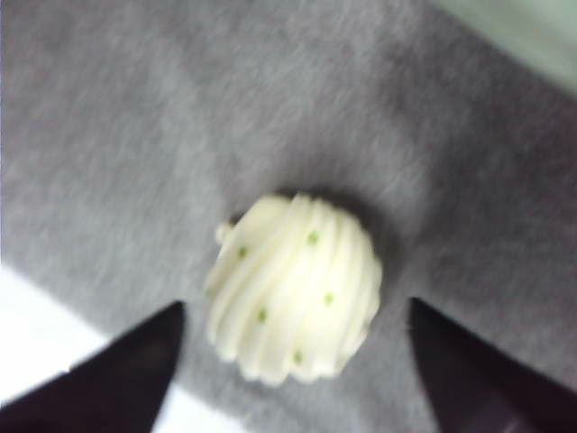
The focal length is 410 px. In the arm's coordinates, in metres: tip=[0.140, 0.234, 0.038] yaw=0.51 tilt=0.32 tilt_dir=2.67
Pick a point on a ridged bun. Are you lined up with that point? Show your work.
Ridged bun: pixel (293, 290)
Going straight down, the gripper lands at: (299, 312)
Offset right in the picture ≈ 0.001 m
Offset up in the picture ≈ 0.011 m
Picture right, in the arm's axes = (cos(yaw), sin(yaw)) = (cos(0.51), sin(0.51)) = (0.873, 0.488)
Picture up, in the arm's axes = (-sin(yaw), cos(yaw)) = (-0.488, 0.873)
Move = offset right × picture right + offset up × picture up = 0.001 × (0.873, 0.488) + 0.011 × (-0.488, 0.873) = (-0.004, 0.010) m
New position = tip + move = (0.140, 0.234) + (-0.004, 0.010) = (0.136, 0.244) m
Distance to move = √((-0.004)² + 0.010²) = 0.011 m
Lined up (within 0.02 m)? 0.011 < 0.02, so yes
